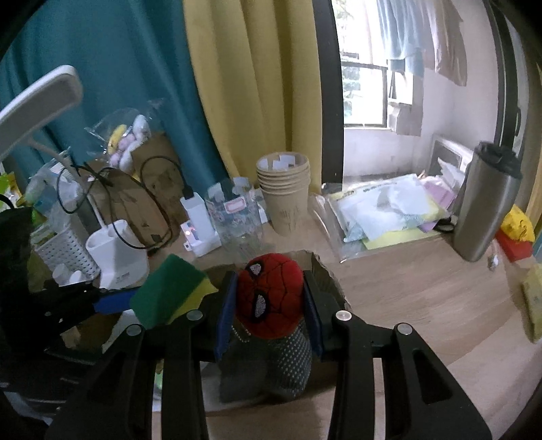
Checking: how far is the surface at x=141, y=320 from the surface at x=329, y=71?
46.1 cm.

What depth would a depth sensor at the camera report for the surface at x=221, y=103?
29.4 cm.

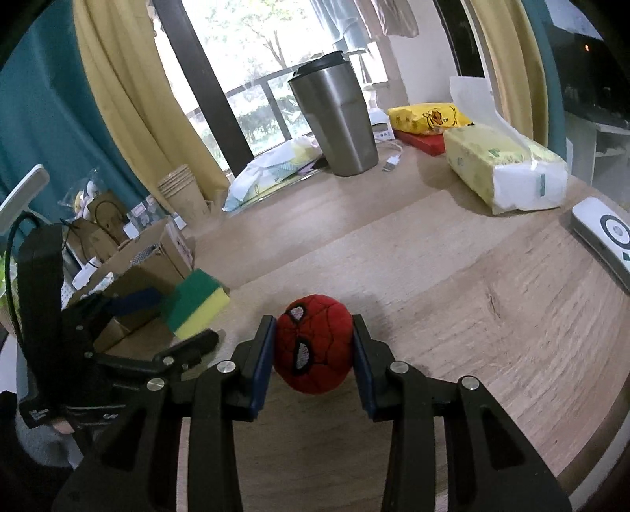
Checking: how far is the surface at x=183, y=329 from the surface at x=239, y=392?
14.3 cm.

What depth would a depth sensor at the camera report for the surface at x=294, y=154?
36.9 cm.

